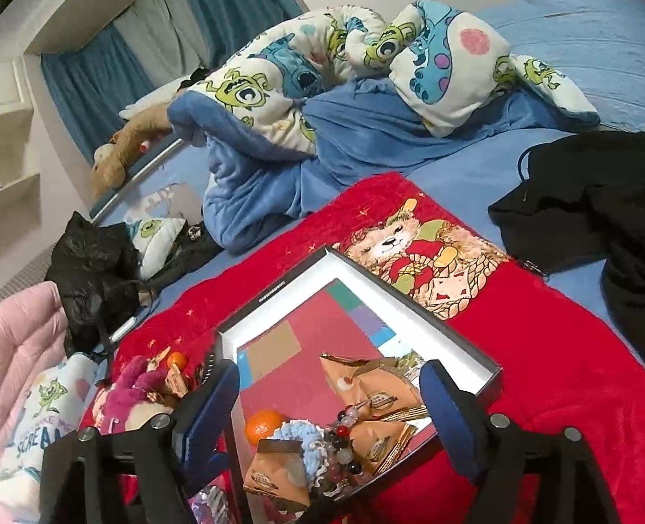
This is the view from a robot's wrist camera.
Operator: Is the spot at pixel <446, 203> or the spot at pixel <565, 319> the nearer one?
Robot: spot at pixel <565, 319>
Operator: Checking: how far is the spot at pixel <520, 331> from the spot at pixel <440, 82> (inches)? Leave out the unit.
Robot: 24.7
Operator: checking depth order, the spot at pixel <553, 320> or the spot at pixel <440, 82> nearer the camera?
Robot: spot at pixel <553, 320>
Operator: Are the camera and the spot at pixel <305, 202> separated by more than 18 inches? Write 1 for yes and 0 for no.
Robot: 1
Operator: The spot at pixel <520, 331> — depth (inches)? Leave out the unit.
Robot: 7.4
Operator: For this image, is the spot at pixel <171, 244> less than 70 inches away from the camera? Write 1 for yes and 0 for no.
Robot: 1
